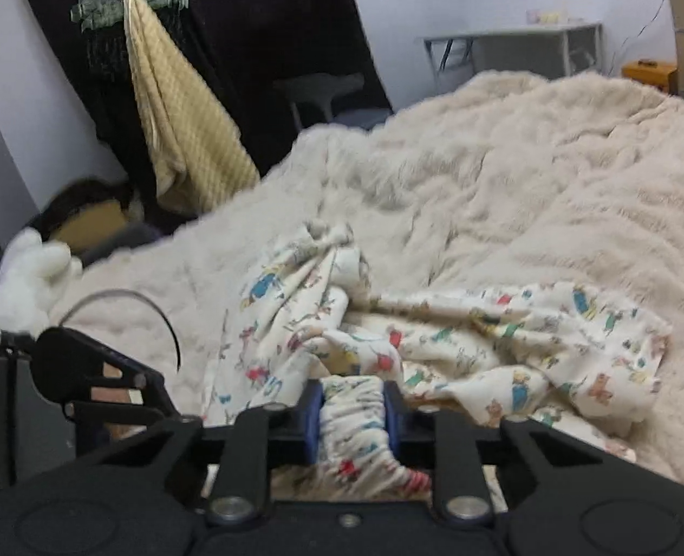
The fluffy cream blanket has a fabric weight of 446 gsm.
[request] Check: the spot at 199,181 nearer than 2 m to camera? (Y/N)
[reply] Y.
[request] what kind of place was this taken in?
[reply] It's a room with a bed covered by a fluffy cream blanket.
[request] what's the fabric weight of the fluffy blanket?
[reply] The fluffy blanket's fabric weight is 446 gsm.
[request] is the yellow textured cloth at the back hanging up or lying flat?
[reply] hanging up
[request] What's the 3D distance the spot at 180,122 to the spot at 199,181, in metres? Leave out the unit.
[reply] 0.23
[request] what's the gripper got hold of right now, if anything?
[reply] a white printed cloth
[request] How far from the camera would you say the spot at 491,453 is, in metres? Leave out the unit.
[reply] 0.08
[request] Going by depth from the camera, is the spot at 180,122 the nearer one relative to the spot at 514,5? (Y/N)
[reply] Y.
